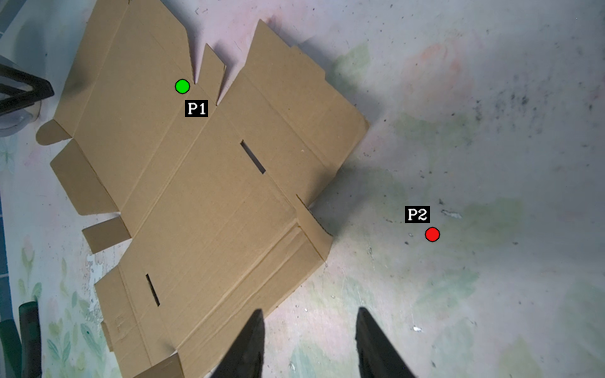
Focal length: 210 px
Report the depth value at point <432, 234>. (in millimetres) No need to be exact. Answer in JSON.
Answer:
{"result_mm": 146}
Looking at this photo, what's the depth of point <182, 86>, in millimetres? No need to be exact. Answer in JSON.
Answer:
{"result_mm": 236}
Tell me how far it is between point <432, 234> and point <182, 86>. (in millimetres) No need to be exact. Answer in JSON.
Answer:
{"result_mm": 279}
